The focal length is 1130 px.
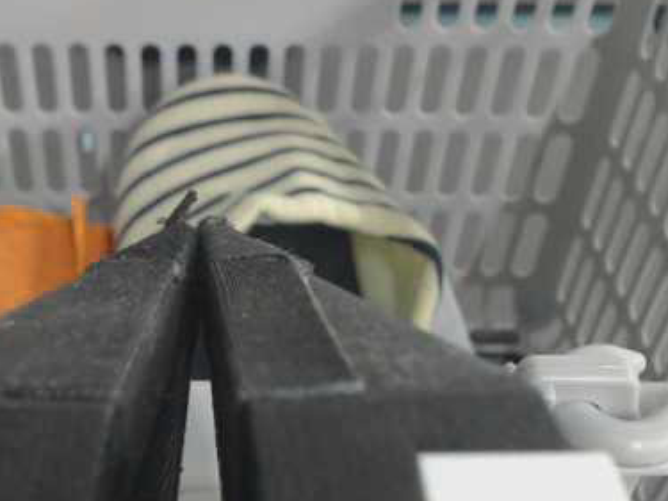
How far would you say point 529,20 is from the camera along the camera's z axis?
1.603 feet

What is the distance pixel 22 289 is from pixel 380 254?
0.140 metres

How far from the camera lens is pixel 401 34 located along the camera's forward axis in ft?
1.576

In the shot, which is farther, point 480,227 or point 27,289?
point 480,227

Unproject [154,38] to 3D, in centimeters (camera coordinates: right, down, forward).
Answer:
(-7.5, -8.8, 46.5)

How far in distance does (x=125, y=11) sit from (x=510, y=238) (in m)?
0.217

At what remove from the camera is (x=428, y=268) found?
0.412m

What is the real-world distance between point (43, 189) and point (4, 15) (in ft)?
0.326

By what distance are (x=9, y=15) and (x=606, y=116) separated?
259mm

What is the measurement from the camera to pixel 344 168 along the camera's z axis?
1.421 ft

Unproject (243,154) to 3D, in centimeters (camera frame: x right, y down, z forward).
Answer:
(-3.4, -3.6, 42.7)

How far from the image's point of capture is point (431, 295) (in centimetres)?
41.8

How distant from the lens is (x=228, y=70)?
489mm

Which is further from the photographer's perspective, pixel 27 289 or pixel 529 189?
pixel 529 189

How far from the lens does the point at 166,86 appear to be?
0.484 meters

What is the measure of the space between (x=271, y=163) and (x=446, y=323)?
0.321 ft

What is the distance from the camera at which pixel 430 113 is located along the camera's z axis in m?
0.515

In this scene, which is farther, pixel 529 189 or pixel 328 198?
pixel 529 189

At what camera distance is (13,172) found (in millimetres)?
519

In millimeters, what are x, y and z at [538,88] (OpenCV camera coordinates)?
(92, -73, 518)

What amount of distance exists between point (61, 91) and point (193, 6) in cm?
7.6
